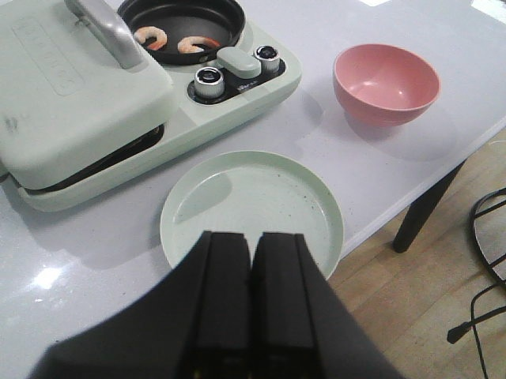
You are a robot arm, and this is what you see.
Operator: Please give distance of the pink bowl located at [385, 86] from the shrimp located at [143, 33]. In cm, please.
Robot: 33.6
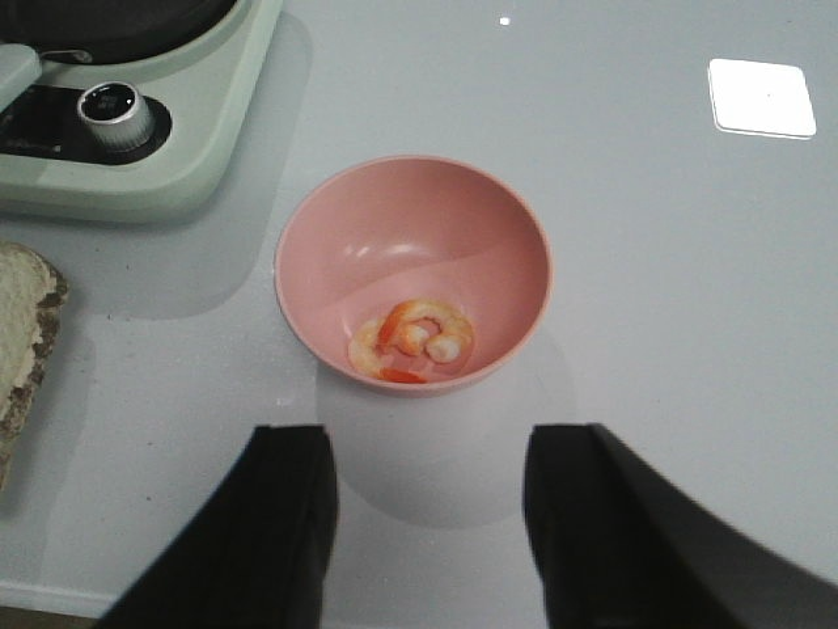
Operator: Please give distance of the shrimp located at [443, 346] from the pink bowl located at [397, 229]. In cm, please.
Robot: 7.5
